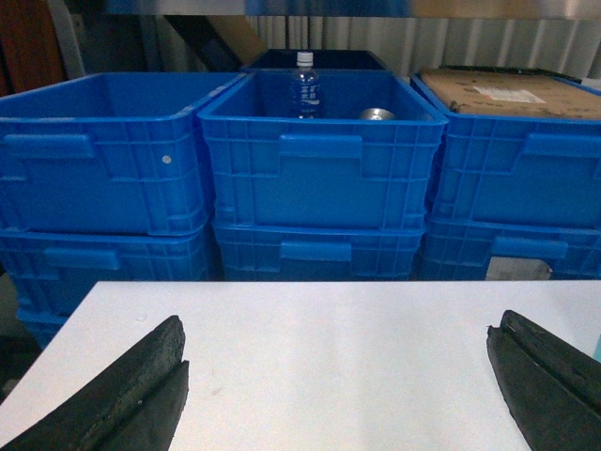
the blue box located at (336, 171) from gripper fingertips (millimeters) = 410
